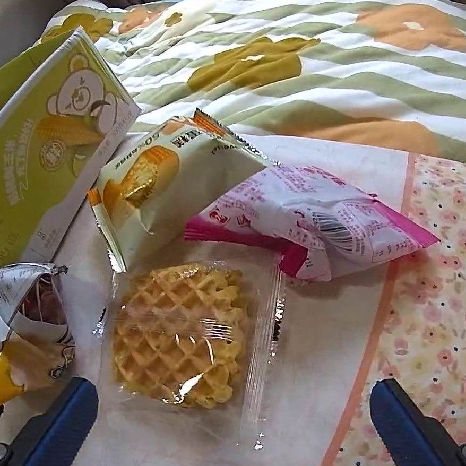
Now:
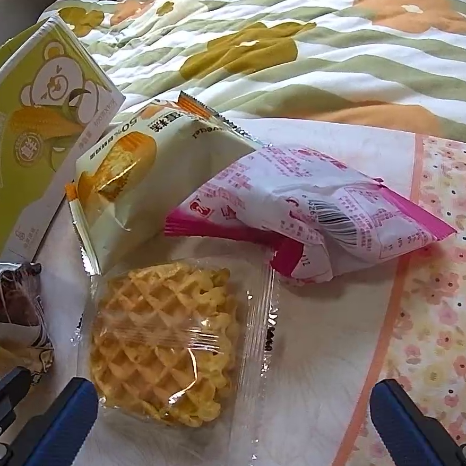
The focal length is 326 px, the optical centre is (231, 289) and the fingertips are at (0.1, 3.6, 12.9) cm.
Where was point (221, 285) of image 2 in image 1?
[235, 284]
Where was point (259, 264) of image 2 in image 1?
[268, 266]
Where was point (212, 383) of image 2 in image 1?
[226, 368]
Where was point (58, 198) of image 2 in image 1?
[77, 202]
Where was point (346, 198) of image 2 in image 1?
[344, 211]
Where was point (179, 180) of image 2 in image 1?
[198, 191]
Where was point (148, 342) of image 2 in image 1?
[169, 332]
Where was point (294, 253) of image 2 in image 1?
[299, 257]
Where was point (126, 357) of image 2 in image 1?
[148, 346]
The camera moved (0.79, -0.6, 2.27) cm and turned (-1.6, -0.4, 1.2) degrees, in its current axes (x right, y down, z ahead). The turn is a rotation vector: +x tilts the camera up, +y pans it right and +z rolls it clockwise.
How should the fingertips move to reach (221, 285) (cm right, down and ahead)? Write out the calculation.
Match in image 1: (235, 284)
Lens distortion: small
Without the rotation = (235, 284) rotated by (1.6, 0.4, -1.2) degrees = (237, 275)
Shift in x = 237 - 221 = 16 px
Pixels from centre = 237 - 231 = 6 px
Depth = (focal length * move right - pixels from centre * move ahead) / shift = (326 * 0.79 - 6 * 2.27) / 16 = (257.54 - 13.62) / 16 = 243.92 / 16 = 15.2 cm
Right of the camera = (x - centre x) * depth / focal length = (221 - 231) * 15.2 / 326 = -0.5 cm
Down from the camera = (y - centre y) * depth / focal length = (285 - 289) * 15.2 / 326 = -0.2 cm
Offset = (right, down, depth) - fingertips = (-0.5, -0.2, 15.2) - (0.1, 3.6, 12.9) = (-0.6, -3.8, 2.3) cm
Would the fingertips close on that exact spot? no
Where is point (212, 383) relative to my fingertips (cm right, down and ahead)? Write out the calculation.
Match in image 1: (226, 368)
Lens distortion: small
Without the rotation = (226, 368) rotated by (1.6, 0.4, -1.2) degrees = (230, 358)
Shift in y = 358 - 383 = -25 px
Pixels from centre = 358 - 289 = 69 px
Depth = (focal length * move down - pixels from centre * move ahead) / shift = (326 * (-0.6) - 69 * 2.27) / (-25) = (-195.6 - 156.63) / (-25) = -352.23 / (-25) = 14.1 cm
Right of the camera ~ -0.9 cm
Down from the camera ~ 4.2 cm
Offset = (right, down, depth) - fingertips = (-0.9, 4.2, 14.1) - (0.1, 3.6, 12.9) = (-1.0, 0.6, 1.2) cm
Would the fingertips close on that exact spot? maybe
